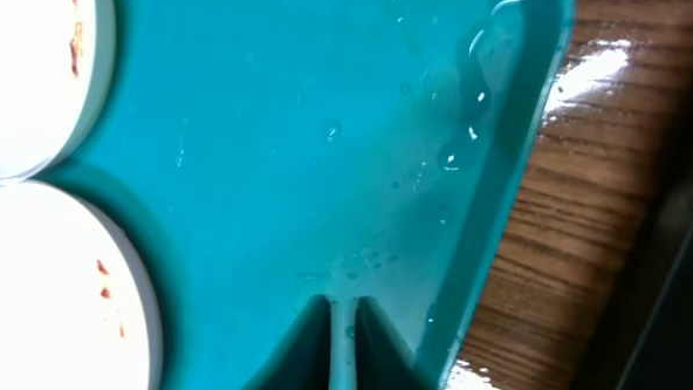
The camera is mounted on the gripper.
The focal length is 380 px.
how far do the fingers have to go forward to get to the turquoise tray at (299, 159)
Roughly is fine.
10 cm.
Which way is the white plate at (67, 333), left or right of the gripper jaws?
Left.
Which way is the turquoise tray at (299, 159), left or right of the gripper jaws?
Left.
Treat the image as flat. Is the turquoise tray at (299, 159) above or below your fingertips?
Above.
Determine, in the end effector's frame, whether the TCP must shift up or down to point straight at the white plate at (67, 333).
Down.
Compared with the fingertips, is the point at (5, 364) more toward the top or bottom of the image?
Bottom.
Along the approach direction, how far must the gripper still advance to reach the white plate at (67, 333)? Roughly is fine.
11 cm.
